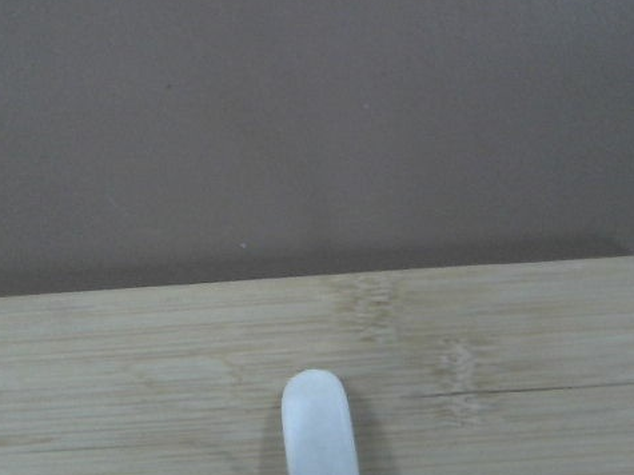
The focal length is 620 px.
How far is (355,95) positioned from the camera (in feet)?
0.64

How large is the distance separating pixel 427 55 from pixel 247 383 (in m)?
0.11

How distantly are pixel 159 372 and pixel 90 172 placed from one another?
67mm

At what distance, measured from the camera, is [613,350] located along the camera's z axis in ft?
0.56

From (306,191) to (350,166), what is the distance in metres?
0.02

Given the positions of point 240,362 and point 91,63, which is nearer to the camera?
point 240,362

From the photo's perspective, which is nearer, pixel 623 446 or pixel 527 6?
pixel 623 446

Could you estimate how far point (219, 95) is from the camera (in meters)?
0.19

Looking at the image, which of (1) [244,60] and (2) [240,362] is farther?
(1) [244,60]

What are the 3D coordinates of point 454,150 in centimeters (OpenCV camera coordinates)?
(4.2, -2.7, 19.2)

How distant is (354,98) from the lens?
7.63 inches

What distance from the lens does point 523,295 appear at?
6.74 inches

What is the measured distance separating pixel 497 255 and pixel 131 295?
107 mm

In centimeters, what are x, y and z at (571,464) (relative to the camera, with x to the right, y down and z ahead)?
(6.7, 6.0, 16.6)

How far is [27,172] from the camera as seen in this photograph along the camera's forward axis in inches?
7.55

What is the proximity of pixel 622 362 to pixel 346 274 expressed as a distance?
0.255 feet

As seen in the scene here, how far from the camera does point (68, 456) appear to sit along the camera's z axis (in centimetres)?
16.6

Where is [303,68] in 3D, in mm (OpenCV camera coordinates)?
(-4, -53, 195)

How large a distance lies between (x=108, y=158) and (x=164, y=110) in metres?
0.02

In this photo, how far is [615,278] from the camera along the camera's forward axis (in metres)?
0.17

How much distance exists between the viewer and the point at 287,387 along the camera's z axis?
6.41 inches
